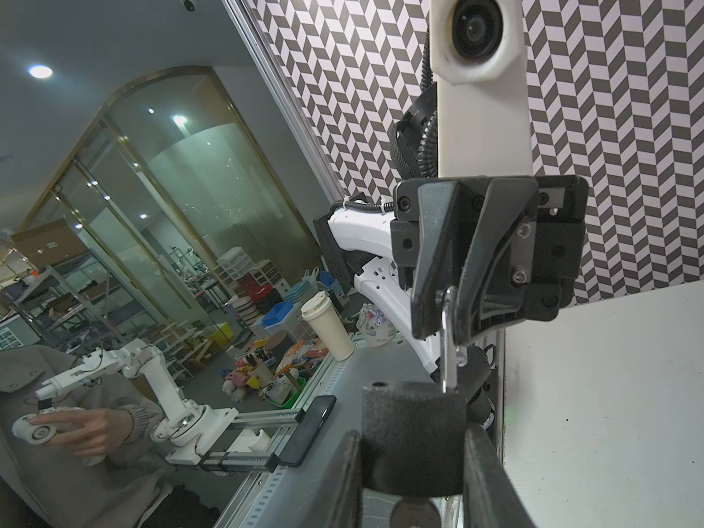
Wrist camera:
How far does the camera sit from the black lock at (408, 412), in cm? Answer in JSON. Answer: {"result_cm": 8.2}
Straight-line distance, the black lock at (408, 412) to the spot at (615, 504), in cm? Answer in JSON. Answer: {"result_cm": 41.1}
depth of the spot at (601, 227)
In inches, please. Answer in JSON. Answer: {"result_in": 20.6}
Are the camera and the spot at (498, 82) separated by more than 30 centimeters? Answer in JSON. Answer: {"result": false}
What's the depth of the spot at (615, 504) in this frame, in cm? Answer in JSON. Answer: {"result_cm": 27.7}
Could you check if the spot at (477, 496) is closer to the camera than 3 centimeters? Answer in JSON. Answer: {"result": false}
